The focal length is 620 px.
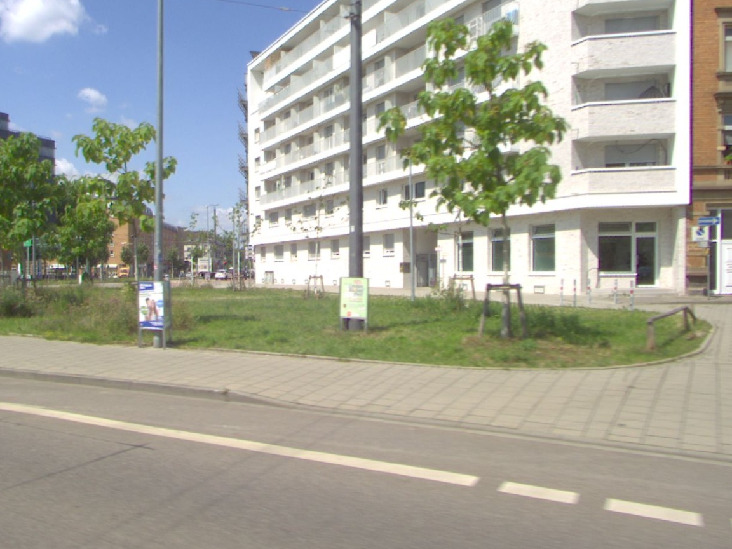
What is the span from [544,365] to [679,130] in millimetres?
22327

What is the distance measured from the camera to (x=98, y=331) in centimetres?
1334

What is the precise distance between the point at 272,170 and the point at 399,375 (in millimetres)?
49116

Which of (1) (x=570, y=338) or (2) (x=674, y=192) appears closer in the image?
(1) (x=570, y=338)

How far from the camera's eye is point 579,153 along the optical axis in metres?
29.8

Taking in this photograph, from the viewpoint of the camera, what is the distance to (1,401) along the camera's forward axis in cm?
733

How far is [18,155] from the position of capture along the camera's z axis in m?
18.8

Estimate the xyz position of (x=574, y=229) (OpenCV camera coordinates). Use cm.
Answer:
(934, -200, 3016)

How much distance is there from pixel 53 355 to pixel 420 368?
661 cm

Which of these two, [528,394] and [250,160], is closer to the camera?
[528,394]

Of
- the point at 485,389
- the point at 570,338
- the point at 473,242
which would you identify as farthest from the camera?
the point at 473,242

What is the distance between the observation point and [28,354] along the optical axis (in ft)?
35.4

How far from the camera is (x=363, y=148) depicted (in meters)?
14.2

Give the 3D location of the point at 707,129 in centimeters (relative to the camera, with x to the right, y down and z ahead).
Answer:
(1434, -591, 2895)

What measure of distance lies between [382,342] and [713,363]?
547 centimetres

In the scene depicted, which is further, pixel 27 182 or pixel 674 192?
pixel 674 192

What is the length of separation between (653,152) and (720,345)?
19407 millimetres

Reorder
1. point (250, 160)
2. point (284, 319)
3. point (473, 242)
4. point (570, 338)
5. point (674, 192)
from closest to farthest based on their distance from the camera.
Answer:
point (570, 338), point (284, 319), point (674, 192), point (473, 242), point (250, 160)

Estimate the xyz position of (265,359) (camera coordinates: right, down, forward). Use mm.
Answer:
(-1747, 1411, 10607)

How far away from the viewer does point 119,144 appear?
49.7ft

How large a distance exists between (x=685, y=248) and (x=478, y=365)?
2234cm

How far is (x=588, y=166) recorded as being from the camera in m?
30.1

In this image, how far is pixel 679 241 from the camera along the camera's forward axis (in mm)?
29048
